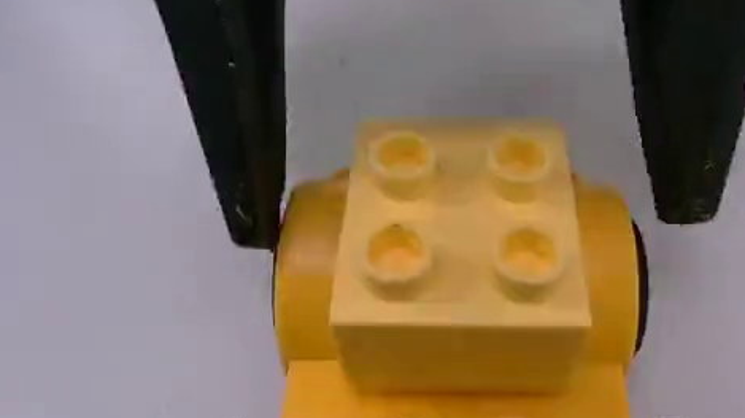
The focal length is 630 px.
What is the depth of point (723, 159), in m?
0.095
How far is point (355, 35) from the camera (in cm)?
18.3
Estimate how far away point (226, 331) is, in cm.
12.4
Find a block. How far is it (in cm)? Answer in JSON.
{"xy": [459, 294], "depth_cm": 8.0}
